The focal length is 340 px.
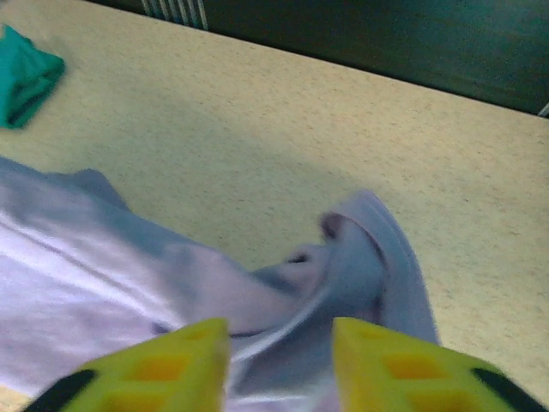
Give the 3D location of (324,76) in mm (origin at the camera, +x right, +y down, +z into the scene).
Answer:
(70, -189, 477)

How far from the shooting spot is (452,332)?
0.320m

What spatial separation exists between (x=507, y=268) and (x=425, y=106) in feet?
0.746

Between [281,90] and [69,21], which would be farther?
[69,21]

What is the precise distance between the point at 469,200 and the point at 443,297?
0.122m

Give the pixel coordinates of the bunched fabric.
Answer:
(258, 275)

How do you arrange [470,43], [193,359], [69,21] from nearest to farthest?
[193,359] → [470,43] → [69,21]

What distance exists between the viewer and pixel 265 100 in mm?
461

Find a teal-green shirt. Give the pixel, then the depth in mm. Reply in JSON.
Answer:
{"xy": [26, 72], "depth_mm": 447}

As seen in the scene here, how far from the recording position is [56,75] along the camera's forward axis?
1.585 feet

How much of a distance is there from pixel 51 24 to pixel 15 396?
556 mm

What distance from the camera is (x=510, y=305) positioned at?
1.079 ft

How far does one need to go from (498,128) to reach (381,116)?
14.9 centimetres

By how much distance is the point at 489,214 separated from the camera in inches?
14.71

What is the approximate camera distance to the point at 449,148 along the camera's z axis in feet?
1.363

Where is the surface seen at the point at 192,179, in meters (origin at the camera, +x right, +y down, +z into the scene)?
(-0.101, -0.036, 0.408)

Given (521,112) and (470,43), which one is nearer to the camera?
(470,43)

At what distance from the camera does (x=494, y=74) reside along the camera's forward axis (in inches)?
16.31

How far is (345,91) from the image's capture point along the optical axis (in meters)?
0.463
